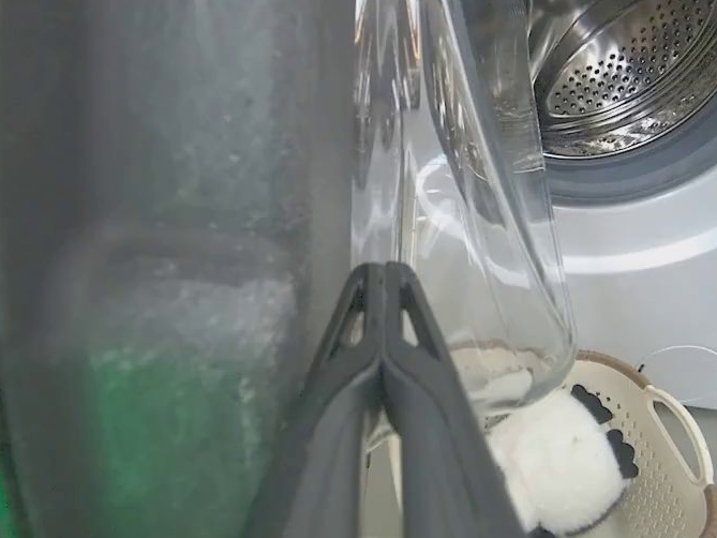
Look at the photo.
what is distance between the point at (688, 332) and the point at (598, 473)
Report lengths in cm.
21.3 cm
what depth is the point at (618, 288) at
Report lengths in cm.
58.4 cm
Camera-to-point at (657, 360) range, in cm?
64.0 cm
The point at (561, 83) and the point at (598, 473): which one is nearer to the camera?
the point at (598, 473)
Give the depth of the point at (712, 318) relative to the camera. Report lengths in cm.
58.2 cm
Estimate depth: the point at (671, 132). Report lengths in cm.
50.9 cm
